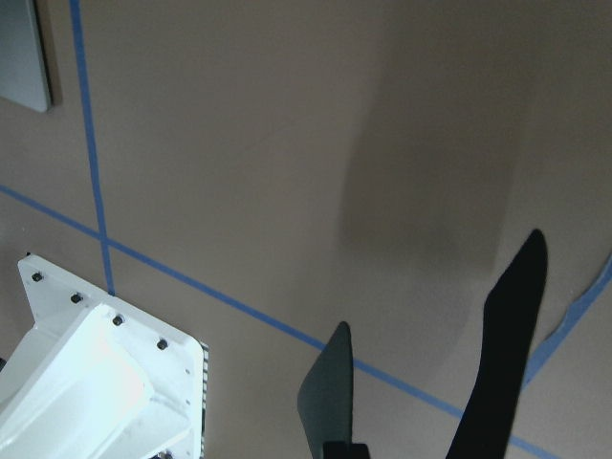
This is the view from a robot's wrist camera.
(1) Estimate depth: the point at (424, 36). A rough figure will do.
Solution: The depth is 23 centimeters.
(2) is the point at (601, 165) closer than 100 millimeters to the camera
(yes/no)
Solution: no
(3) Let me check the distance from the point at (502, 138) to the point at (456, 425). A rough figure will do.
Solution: It's about 25 centimeters.
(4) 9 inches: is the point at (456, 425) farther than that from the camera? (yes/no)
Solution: yes
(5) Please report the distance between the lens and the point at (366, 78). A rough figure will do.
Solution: It's 26 centimeters away.
